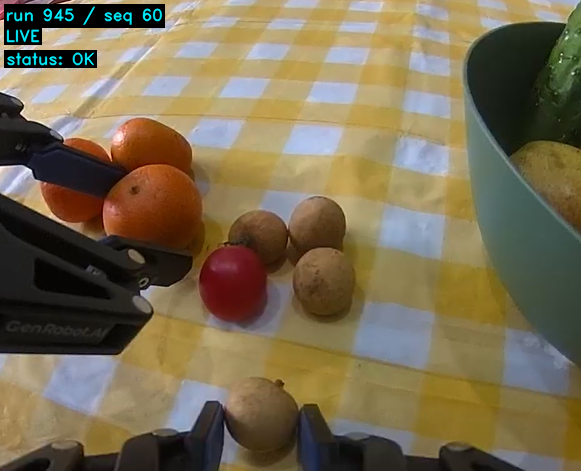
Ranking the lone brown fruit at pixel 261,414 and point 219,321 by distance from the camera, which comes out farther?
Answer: point 219,321
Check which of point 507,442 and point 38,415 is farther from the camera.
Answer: point 38,415
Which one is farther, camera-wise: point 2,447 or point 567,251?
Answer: point 2,447
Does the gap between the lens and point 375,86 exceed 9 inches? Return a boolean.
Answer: true
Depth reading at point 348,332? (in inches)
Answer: about 7.2 inches
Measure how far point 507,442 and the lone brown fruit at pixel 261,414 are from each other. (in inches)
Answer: about 3.7 inches
